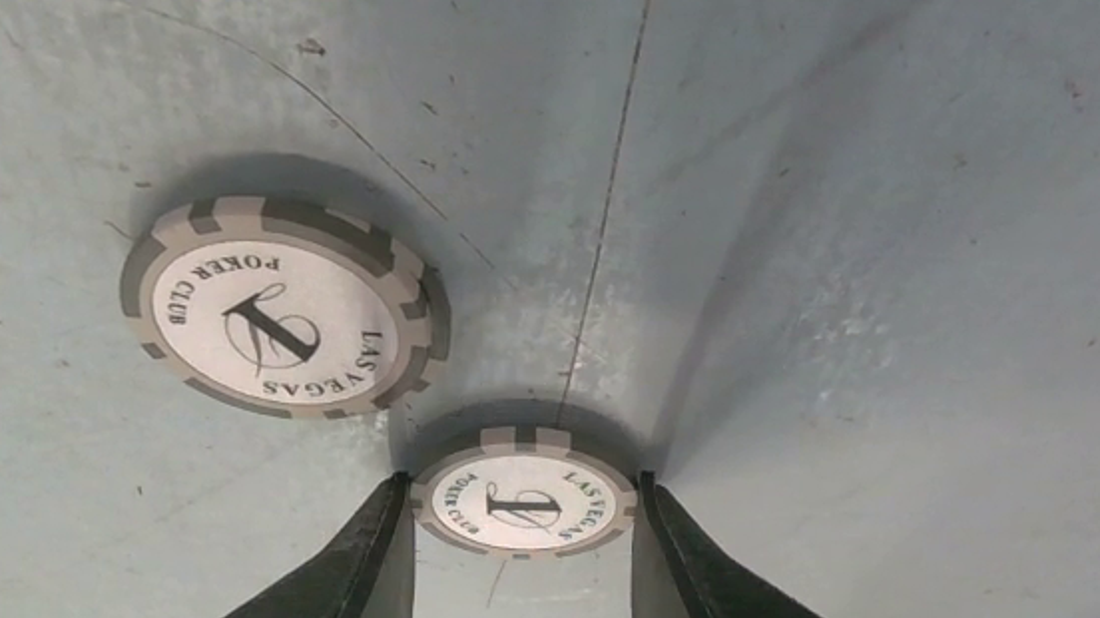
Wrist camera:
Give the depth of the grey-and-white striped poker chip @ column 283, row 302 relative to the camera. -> That's 4.3 inches.
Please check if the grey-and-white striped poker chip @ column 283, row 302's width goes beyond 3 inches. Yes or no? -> no
